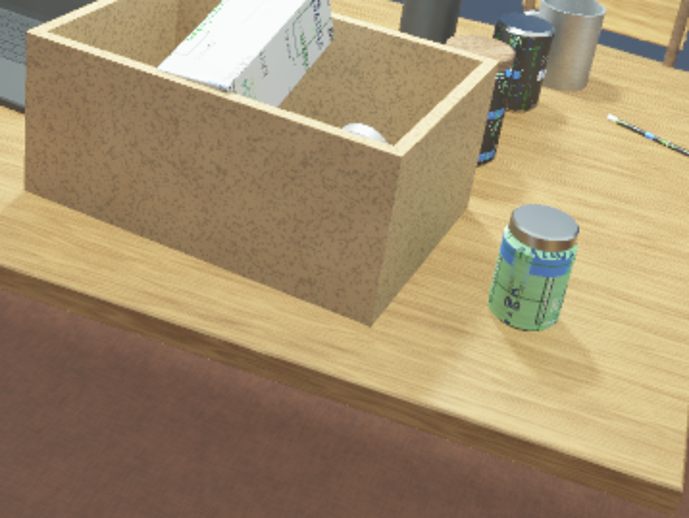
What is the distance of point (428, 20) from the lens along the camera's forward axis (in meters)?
1.427

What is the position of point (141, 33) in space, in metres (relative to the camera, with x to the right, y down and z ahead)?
(-0.217, -0.240, 1.188)

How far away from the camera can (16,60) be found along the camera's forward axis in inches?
52.63

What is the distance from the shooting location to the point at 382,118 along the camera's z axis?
119.4cm

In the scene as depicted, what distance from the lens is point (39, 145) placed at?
1080 millimetres

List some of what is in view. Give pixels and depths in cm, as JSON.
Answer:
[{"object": "jar", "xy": [534, 268], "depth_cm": 99.4}, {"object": "can", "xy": [528, 58], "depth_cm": 139.7}]

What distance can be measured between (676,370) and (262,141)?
41.4 centimetres

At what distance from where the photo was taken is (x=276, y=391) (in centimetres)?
229.1

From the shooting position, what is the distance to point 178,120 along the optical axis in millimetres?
996

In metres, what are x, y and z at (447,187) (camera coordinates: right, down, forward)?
(0.099, -0.069, 1.097)

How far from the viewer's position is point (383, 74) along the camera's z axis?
1.169 metres

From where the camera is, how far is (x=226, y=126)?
97.6 cm
